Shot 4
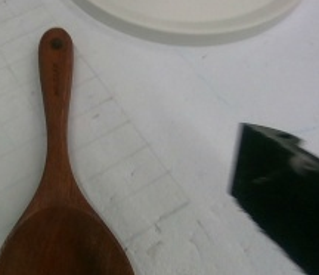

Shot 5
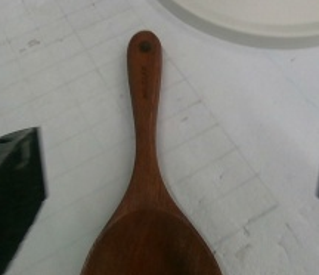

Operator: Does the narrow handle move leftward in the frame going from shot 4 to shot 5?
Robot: no
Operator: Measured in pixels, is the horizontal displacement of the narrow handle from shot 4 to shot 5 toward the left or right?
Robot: right
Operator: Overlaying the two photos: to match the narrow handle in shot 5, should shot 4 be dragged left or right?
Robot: right
